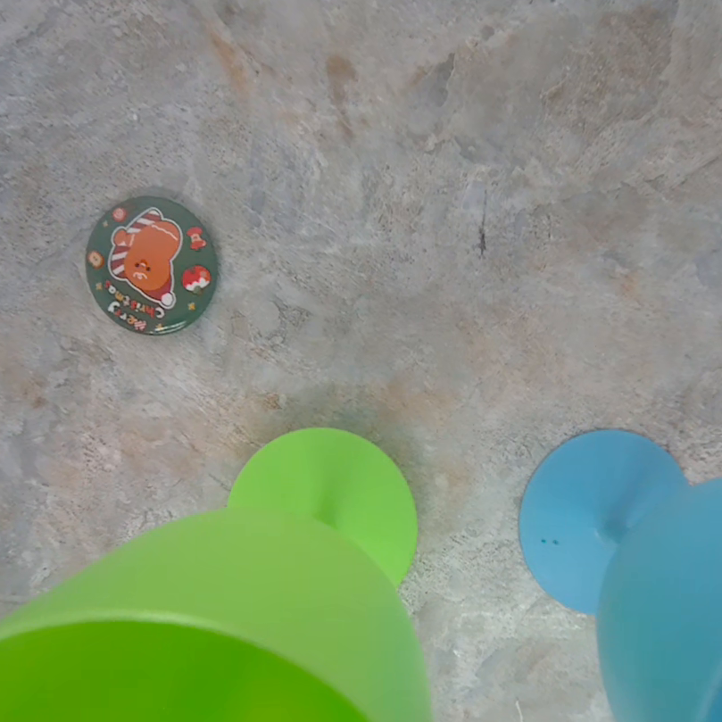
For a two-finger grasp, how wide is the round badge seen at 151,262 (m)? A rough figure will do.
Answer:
around 0.05m
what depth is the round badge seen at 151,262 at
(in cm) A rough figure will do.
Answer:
around 23cm
